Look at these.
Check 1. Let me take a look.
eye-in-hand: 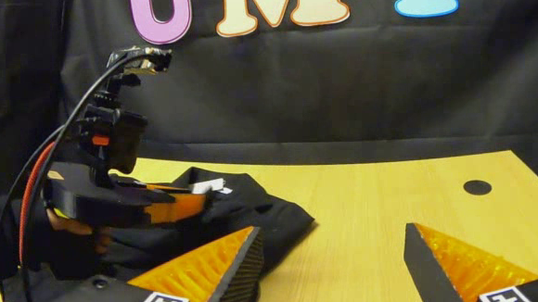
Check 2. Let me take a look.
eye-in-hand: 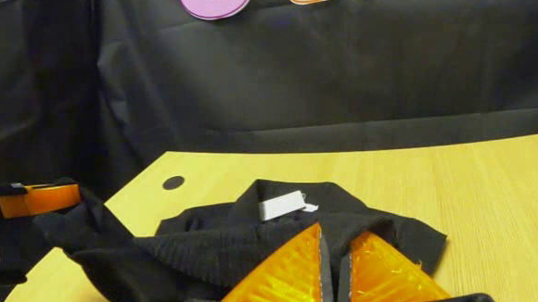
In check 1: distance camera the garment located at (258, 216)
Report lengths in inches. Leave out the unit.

18.8

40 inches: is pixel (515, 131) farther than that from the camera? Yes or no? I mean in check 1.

no

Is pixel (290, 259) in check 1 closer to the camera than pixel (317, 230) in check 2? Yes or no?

no

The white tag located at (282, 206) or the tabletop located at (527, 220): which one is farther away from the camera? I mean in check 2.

white tag

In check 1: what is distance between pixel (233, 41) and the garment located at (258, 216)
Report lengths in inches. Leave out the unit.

22.0

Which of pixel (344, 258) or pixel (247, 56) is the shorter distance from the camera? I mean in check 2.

pixel (344, 258)

